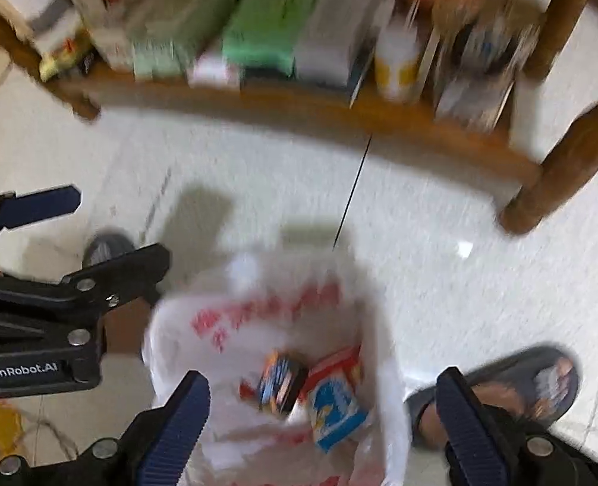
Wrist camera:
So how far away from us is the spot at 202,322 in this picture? approx. 38.0 centimeters
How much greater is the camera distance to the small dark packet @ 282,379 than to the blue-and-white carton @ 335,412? approx. 7.6 centimeters
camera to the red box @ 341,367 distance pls approx. 46.6 centimeters
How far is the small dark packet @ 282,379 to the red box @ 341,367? approx. 8.2 centimeters
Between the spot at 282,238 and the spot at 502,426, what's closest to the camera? the spot at 502,426
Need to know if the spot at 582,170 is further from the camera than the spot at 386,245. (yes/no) no
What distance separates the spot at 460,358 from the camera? approx. 47.2 centimeters
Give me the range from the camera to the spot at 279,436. approx. 44.5 centimeters
